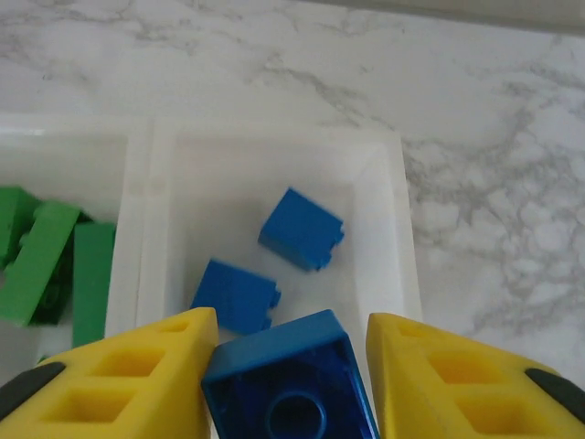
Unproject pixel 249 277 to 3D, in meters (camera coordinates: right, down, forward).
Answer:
(-0.023, 0.032, 0.193)

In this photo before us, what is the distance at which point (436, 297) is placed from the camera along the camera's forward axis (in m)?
0.24

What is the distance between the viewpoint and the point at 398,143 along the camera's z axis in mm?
181

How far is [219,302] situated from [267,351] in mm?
112

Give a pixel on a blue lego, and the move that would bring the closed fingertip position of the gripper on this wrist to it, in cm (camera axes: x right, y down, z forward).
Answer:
(288, 385), offset (-0.2, 0.8, -1.6)

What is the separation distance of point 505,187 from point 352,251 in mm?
136

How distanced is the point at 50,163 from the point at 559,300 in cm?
33.3

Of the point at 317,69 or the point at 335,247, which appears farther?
the point at 317,69

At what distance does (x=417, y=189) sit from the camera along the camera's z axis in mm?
264

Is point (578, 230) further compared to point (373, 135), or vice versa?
point (578, 230)

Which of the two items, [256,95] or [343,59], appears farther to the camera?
[343,59]

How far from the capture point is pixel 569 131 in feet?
0.98

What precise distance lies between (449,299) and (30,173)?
0.863 ft

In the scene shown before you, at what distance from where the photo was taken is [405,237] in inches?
6.56

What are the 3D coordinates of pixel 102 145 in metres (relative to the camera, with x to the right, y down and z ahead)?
(-0.088, -0.034, 0.166)

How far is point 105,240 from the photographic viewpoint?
189 mm

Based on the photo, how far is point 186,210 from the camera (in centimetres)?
23.2

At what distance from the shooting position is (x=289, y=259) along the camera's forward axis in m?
0.22
